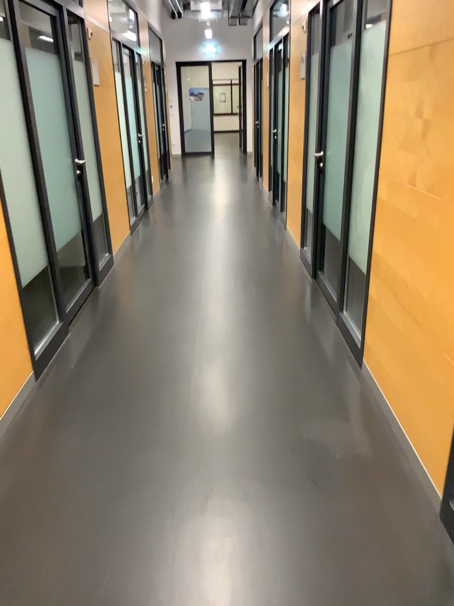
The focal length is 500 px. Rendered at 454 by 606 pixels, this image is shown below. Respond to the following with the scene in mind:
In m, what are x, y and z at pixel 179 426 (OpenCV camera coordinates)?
(-0.22, 0.61, 2.36)

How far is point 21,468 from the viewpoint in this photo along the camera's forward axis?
2115mm

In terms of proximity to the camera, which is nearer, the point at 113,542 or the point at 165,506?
the point at 113,542

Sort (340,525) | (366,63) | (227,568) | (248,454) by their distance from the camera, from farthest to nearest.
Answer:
(366,63) > (248,454) > (340,525) > (227,568)

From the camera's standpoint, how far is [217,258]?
15.8ft

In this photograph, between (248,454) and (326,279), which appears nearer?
(248,454)

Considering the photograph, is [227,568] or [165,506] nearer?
[227,568]

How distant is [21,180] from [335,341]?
2.03 meters

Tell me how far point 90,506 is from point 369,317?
1.61m

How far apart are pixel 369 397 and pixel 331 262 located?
1178mm

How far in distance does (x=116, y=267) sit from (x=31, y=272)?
2.01 m

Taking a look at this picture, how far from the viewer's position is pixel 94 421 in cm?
241

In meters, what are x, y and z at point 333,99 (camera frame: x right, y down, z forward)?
(0.67, -1.22, 3.13)

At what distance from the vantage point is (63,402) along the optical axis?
2576mm

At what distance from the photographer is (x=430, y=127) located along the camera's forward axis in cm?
178

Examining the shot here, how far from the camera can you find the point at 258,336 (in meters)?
3.25

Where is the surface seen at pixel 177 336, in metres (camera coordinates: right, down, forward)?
(-0.32, 0.26, 3.28)

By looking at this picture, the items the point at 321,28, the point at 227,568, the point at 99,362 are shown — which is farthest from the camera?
the point at 321,28

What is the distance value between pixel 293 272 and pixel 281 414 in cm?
218

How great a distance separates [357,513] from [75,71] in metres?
3.82

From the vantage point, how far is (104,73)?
4.55 m

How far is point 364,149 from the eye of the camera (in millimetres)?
2627

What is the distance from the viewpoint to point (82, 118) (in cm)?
413
